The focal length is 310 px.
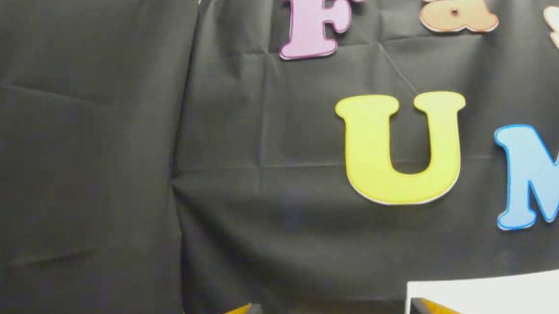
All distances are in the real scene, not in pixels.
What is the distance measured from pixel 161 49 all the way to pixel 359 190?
0.773 m

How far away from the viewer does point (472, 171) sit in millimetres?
686

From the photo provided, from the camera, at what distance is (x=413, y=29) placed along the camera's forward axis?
0.812m

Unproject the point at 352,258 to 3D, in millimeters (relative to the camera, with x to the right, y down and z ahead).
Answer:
(180, 298, 734)

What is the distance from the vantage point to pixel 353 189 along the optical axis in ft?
2.529

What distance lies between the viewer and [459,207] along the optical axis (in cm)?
67.8

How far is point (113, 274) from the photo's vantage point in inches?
25.25

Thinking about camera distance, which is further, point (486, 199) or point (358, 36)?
point (358, 36)

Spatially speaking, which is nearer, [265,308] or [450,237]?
[450,237]

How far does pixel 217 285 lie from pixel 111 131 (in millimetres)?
581

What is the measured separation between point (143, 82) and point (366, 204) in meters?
0.732

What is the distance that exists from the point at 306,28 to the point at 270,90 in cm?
27.8

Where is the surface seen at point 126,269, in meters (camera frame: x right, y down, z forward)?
(-0.412, 0.318, 0.681)

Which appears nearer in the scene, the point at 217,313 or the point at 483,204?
the point at 483,204

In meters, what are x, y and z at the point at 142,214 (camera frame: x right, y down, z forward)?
(-0.380, 0.171, 0.771)

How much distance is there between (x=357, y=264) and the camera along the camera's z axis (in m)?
0.727

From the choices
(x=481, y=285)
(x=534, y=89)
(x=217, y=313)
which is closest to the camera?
(x=481, y=285)

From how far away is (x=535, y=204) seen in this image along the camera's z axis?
2.009 ft

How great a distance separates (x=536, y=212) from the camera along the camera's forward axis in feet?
1.975

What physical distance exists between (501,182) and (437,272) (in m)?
0.322

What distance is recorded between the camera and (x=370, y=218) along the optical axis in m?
0.741

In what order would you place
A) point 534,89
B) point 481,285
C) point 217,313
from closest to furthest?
point 481,285 → point 534,89 → point 217,313

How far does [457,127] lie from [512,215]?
1.040ft
